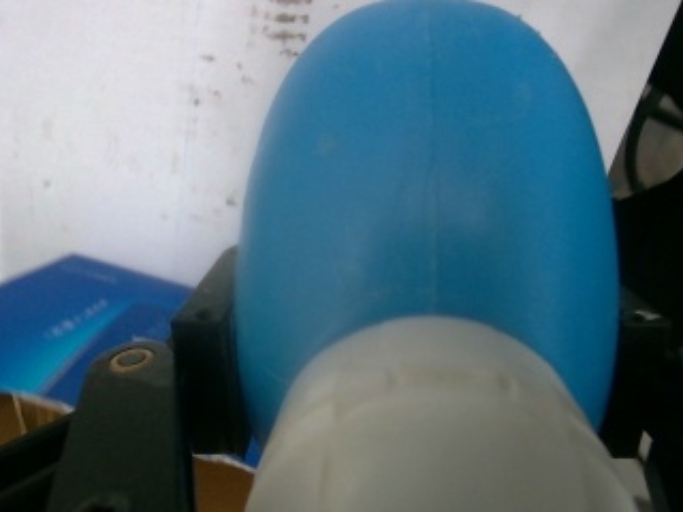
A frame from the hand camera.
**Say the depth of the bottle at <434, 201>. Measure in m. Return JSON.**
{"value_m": 0.068}

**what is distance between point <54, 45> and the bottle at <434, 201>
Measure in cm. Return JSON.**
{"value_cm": 38.0}

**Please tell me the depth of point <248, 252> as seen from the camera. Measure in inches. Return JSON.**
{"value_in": 3.1}

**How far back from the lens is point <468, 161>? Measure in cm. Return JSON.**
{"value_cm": 6.9}

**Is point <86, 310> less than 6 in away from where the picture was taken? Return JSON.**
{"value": false}

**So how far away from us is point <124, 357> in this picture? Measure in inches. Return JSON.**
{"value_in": 2.9}

